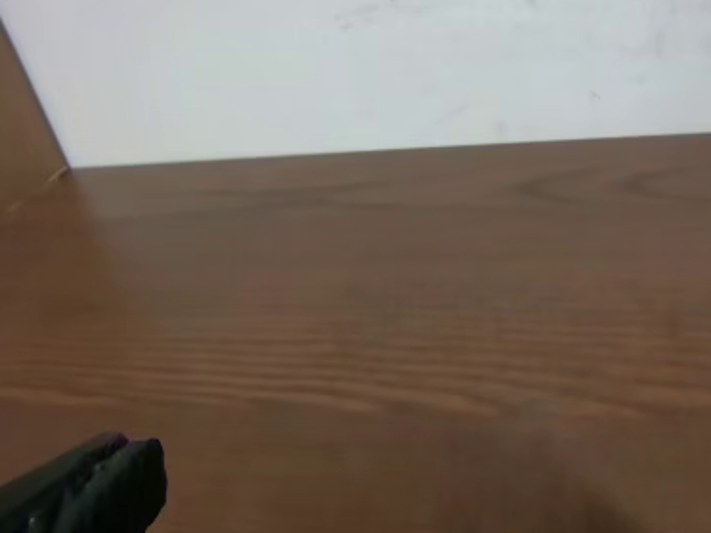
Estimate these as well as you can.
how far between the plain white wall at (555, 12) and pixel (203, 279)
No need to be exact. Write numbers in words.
thirty-seven centimetres
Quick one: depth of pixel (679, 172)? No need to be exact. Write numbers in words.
forty-eight centimetres
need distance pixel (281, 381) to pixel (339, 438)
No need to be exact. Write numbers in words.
six centimetres
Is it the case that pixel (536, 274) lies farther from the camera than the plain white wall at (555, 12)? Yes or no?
no
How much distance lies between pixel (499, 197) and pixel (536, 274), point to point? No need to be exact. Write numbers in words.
eleven centimetres
